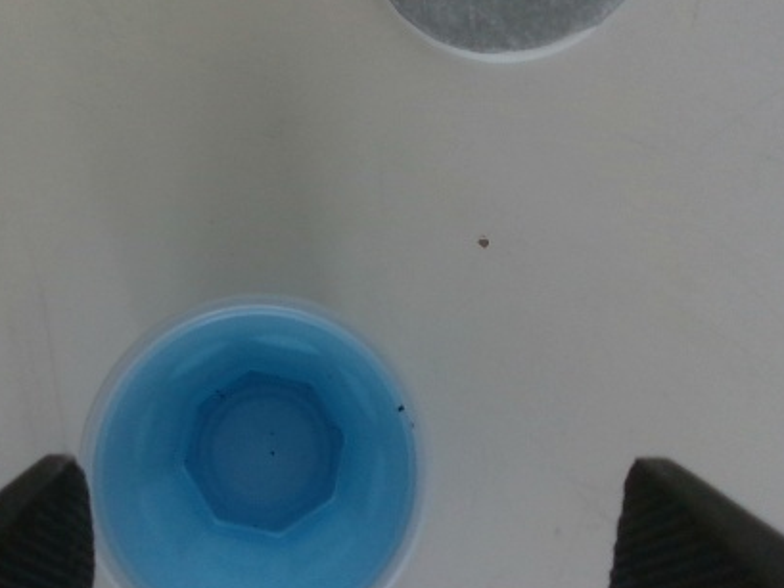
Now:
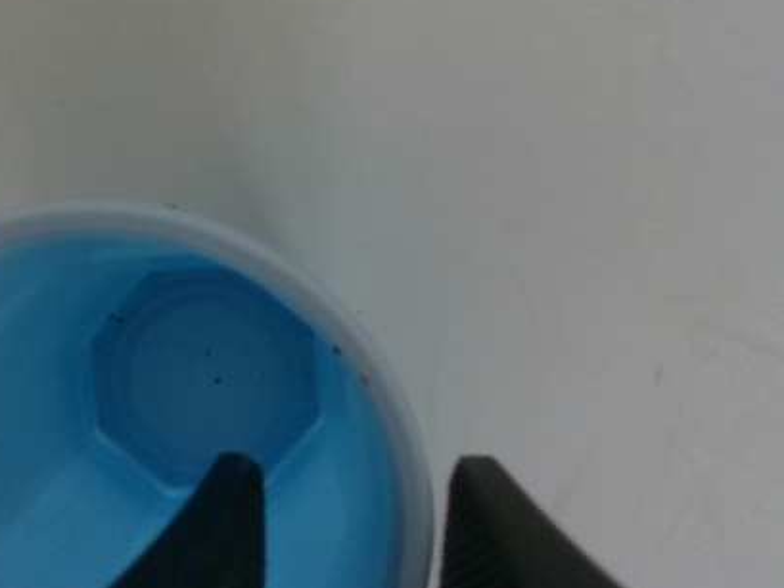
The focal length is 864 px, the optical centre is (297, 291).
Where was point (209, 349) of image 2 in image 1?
[274, 431]
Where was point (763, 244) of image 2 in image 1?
hidden
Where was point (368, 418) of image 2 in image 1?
[364, 506]
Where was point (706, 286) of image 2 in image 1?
[597, 483]
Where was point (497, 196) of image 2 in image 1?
[480, 387]
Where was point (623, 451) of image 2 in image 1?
[523, 579]
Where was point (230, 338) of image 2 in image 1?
[290, 427]
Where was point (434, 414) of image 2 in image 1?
[406, 518]
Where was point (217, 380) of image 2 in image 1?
[273, 453]
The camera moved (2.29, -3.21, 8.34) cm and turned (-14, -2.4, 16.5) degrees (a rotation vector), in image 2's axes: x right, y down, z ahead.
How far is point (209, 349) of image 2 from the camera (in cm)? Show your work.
In image 1: (274, 431)
Lens distortion: small
Without the rotation = (274, 431) rotated by (14, 2.4, -16.5) degrees = (320, 217)
Parallax in y = 217 − 349 = -132 px
Pixels from centre = 217 − 291 = -74 px
Depth = (focal length × move down − pixels from centre × move ahead) / parallax = (864 × (-3.21) − (-74) × 8.34) / (-132) = (-2773.44 − (-617.16)) / (-132) = -2156.28 / (-132) = 16.3 cm
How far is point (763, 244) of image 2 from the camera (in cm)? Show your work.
In image 1: hidden, so can't triangulate
Depth ≈ 15.9 cm
